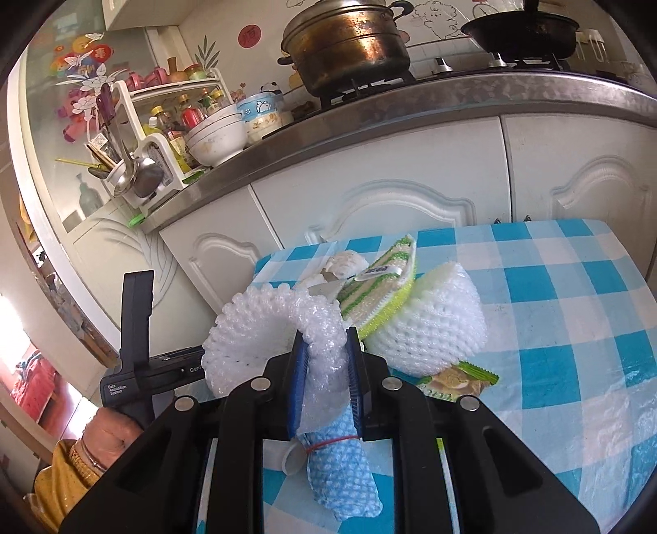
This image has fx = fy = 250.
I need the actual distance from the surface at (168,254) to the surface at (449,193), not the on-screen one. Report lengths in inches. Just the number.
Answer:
31.4
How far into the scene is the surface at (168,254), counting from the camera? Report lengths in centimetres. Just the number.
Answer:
70.3
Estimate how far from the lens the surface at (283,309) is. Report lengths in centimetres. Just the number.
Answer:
12.6
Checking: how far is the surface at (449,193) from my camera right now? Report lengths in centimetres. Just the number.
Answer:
32.2
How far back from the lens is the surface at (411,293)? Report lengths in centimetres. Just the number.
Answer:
15.7
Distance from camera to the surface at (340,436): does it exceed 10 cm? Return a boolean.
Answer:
true
